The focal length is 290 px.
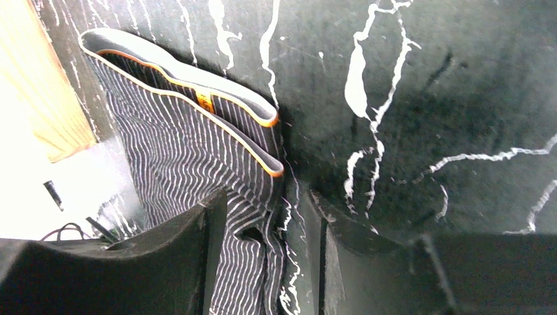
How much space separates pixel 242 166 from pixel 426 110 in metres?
0.096

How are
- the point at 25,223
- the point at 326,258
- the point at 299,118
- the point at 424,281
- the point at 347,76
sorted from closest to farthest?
1. the point at 424,281
2. the point at 326,258
3. the point at 347,76
4. the point at 299,118
5. the point at 25,223

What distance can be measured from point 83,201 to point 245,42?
1.851ft

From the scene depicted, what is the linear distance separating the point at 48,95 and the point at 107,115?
0.210ft

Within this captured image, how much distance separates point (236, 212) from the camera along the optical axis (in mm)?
182

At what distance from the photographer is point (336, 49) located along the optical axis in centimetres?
10.6

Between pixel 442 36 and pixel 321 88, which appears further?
pixel 321 88

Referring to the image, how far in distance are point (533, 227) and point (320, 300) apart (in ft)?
0.248

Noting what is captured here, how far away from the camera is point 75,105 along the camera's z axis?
295mm

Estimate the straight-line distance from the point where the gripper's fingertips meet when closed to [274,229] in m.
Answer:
0.049

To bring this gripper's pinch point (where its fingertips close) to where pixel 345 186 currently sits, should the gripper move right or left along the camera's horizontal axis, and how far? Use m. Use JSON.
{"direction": "right", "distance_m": 0.039}

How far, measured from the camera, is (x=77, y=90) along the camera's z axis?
28.4cm

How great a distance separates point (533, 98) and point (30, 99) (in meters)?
0.357

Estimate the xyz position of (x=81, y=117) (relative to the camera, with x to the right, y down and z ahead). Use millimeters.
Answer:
(-211, -46, 302)

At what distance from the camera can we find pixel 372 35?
9.6 centimetres

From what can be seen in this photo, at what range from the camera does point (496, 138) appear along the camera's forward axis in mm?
89

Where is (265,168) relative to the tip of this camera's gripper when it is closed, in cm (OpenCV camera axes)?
(0.1, -1.4, -0.6)

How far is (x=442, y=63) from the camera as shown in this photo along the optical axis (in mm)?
88

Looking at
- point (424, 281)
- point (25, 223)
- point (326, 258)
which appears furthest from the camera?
point (25, 223)

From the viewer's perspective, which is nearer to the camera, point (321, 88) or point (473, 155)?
point (473, 155)

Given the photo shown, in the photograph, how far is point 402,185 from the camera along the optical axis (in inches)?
4.59

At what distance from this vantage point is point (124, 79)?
0.545ft

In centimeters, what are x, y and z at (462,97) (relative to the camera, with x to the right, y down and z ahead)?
(5.8, -2.0, 8.9)

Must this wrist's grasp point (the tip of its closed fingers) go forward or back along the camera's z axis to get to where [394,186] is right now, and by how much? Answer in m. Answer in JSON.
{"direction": "back", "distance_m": 0.030}

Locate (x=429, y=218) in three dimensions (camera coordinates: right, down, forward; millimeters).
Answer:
(62, 24, 116)

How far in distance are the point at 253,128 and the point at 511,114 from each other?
10.0 centimetres

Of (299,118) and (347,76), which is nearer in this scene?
(347,76)
